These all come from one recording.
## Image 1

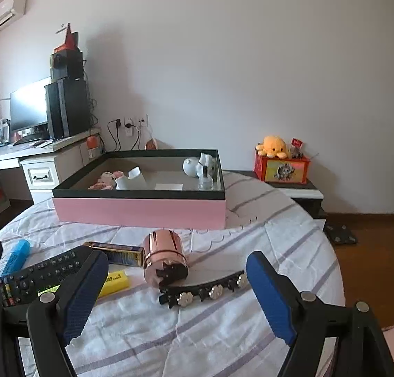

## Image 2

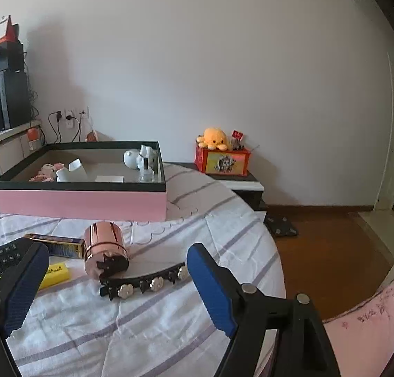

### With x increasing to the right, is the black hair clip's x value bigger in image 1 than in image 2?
yes

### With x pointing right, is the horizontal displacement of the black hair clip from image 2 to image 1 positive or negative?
positive

